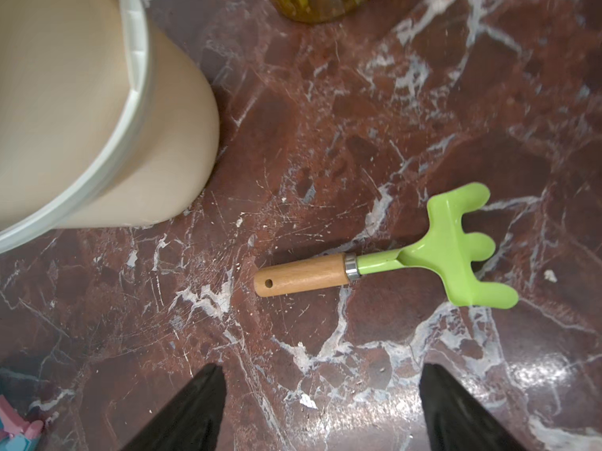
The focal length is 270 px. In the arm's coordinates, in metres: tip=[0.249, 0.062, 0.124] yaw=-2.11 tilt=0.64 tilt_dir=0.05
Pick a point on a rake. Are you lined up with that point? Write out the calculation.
Rake: at (382, 266)
Spot straight below the gripper: (383, 301)
Offset right in the image ~ 0.002 m
Offset up in the image ~ 0.026 m
Image right, in the arm's axes = (cos(yaw), sin(yaw)) = (cos(-2.11), sin(-2.11)) = (-0.513, -0.858)
Image up, in the arm's axes = (-sin(yaw), cos(yaw)) = (0.858, -0.513)
Move = offset right * image right + offset up * image up = 0.002 * (-0.513, -0.858) + 0.026 * (0.858, -0.513) = (0.021, -0.015) m
Goal = tip + move = (0.249, 0.062) + (0.021, -0.015) = (0.270, 0.047) m
Length of the move = sqrt(0.021**2 + (-0.015)**2) = 0.026 m
Lined up (within 0.02 m)? 0.026 >= 0.02, so no
